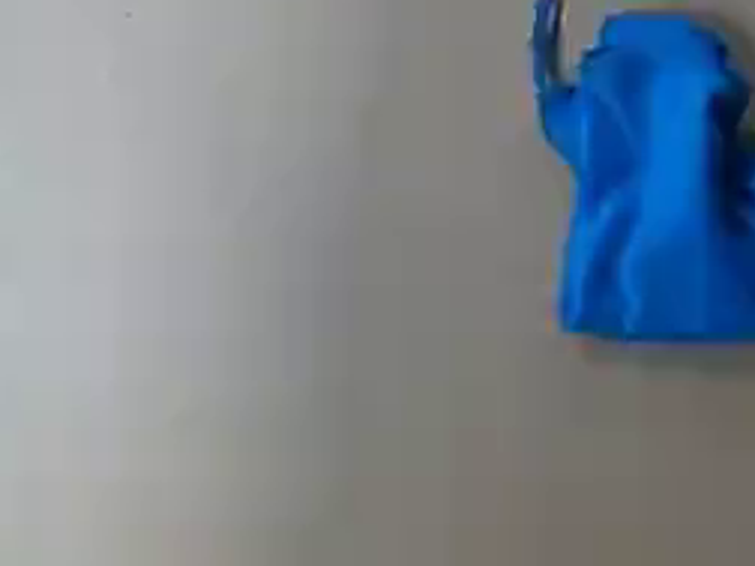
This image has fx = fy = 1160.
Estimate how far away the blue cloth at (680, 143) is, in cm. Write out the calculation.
True size ≈ 14.4 cm
Edges: (680, 16), (680, 339)
Size in the image = 339 − 16 = 323 px
Depth = focal length × true size ÷ size in the image = 1160 × 14.4 ÷ 323 = 51.7 cm
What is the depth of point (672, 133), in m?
0.498
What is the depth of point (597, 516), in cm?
56.5
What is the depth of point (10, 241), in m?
0.547
